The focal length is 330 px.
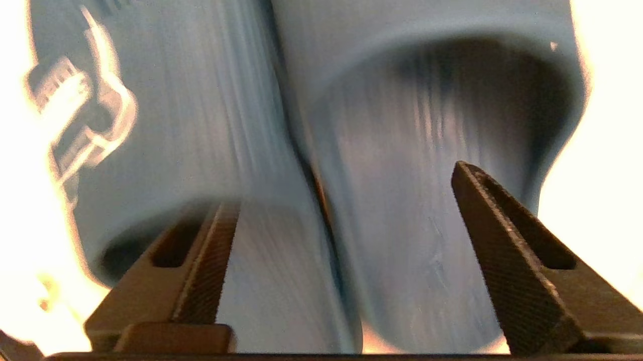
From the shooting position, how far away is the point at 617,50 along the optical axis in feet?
0.517

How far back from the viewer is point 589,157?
17.1 cm

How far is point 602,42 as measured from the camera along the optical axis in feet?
0.516

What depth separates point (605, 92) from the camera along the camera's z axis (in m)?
0.163

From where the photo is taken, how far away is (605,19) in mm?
155
